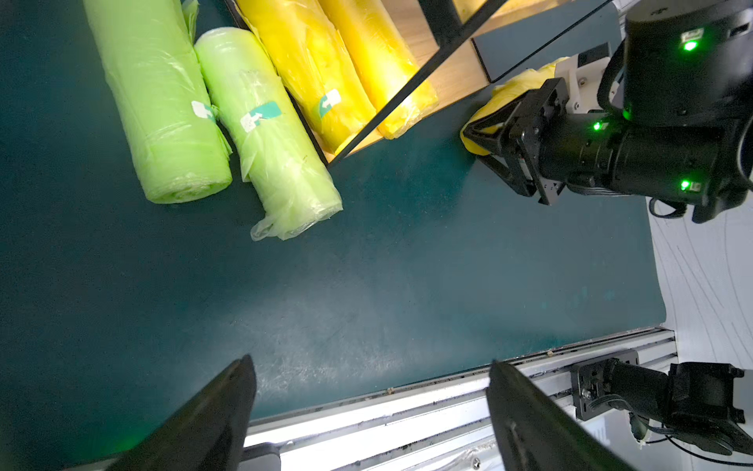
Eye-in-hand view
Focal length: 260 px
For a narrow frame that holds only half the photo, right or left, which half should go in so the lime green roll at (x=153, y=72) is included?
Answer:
left
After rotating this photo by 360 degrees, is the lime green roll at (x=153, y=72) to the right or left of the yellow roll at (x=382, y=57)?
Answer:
left
